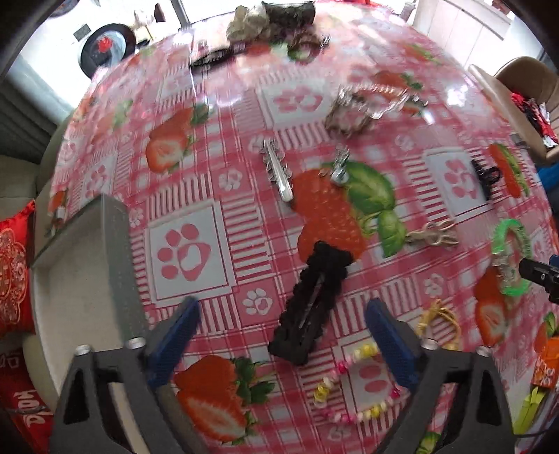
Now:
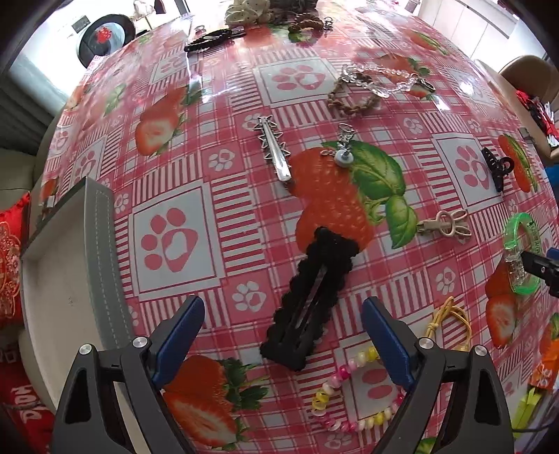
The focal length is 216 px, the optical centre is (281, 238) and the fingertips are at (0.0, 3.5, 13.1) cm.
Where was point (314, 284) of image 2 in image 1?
[314, 290]
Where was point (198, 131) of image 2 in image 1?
[207, 152]
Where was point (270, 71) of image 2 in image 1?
[272, 93]
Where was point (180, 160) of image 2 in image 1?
[191, 179]
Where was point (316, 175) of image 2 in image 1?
[314, 195]
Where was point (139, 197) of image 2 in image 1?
[153, 213]
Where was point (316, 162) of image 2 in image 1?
[315, 183]
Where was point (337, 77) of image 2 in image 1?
[333, 98]
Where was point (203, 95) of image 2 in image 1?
[209, 116]
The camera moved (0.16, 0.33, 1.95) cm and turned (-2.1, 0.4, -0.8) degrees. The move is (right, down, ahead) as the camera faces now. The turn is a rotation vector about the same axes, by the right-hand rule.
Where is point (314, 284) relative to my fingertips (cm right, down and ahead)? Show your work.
Same point in image 1: (314, 290)
Lens distortion: small
Corrected for the turn = (314, 290) rotated by (2.1, -0.4, 0.8) degrees = (312, 282)
Parallax in x = 312 - 314 = -2 px, too small to triangulate
Estimated depth ~ 12.0 cm
Right of the camera = (x - centre x) * depth / focal length = (314 - 281) * 12.0 / 216 = 1.8 cm
Down from the camera = (y - centre y) * depth / focal length = (284 - 238) * 12.0 / 216 = 2.6 cm
Offset = (right, down, depth) - fingertips = (1.8, 2.6, 12.0) - (0.0, 3.5, 13.1) = (1.8, -0.9, -1.1) cm
If I closed now, would that point be between the fingertips? maybe
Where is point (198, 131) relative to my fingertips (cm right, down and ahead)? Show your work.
Same point in image 1: (207, 152)
Lens distortion: too large to triangulate
Estimated depth ~ 15.2 cm
Right of the camera ~ -6.9 cm
Down from the camera ~ -8.8 cm
Offset = (right, down, depth) - fingertips = (-6.9, -8.8, 15.2) - (0.0, 3.5, 13.1) = (-6.9, -12.3, 2.1) cm
If I closed now, would that point be between the fingertips? no
